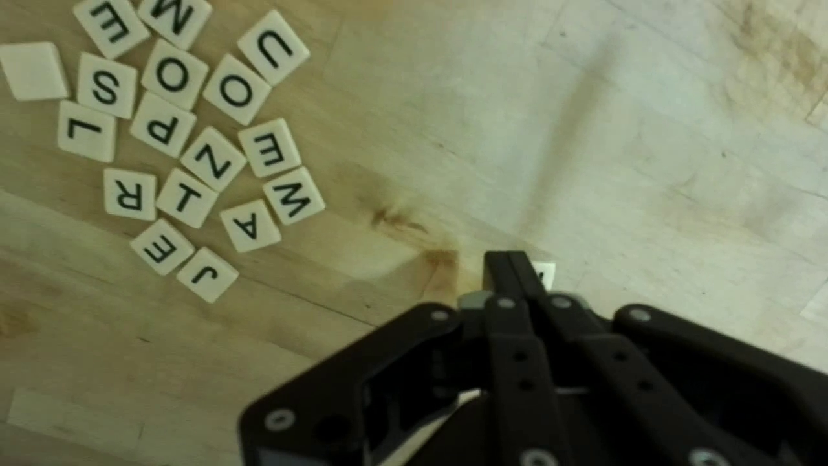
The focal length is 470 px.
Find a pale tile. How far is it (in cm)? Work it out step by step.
Pixel: (266, 140)
Endpoints: (261, 124), (277, 173)
Size in pixels = √((277 - 261)² + (173 - 124)²) = 52 px
Physical size ≈ 1.9 cm
Distance from the camera = focal length × physical size / size in pixels = 470 × 1.9 / 52 = 17.2 cm
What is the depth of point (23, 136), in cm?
17.9
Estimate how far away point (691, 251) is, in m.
0.208
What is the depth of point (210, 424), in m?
0.232
